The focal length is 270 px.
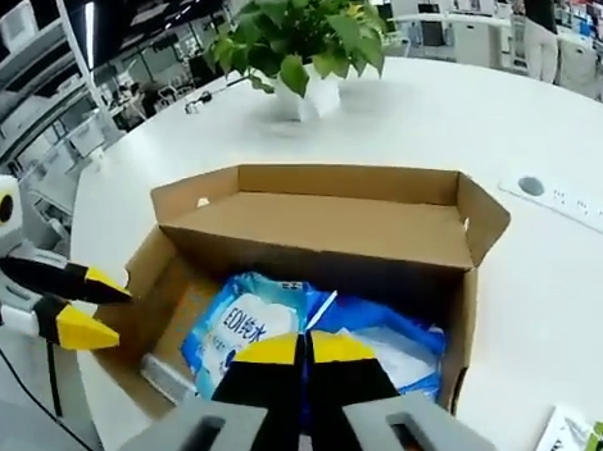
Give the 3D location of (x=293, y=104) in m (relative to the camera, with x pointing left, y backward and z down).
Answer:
(0.018, -0.534, -0.257)

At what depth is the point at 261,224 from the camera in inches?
9.58

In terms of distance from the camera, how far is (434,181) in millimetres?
266

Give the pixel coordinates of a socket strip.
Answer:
[585,215]

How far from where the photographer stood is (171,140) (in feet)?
2.556

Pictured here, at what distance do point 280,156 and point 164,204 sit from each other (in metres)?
0.253

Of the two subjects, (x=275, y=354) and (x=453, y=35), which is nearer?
(x=275, y=354)

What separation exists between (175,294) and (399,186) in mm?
284

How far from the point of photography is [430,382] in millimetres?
126

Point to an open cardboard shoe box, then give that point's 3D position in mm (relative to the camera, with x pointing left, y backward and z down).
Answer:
(468,296), at (-94, -128, 41)

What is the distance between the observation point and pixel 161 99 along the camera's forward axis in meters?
4.338

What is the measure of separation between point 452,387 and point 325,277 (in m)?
0.123

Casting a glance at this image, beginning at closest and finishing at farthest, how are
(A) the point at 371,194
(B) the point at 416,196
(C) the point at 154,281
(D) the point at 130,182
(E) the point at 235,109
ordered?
(C) the point at 154,281 → (B) the point at 416,196 → (A) the point at 371,194 → (D) the point at 130,182 → (E) the point at 235,109

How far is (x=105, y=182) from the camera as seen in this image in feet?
2.460

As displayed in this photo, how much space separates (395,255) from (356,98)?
1.768ft

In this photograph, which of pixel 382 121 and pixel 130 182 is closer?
pixel 382 121

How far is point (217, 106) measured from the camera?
892 millimetres

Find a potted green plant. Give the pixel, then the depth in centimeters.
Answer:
(297, 32), 38.2 centimeters

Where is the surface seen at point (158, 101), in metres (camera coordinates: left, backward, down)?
(2.803, -4.344, -2.386)

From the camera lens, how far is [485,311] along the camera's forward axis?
19.2 cm
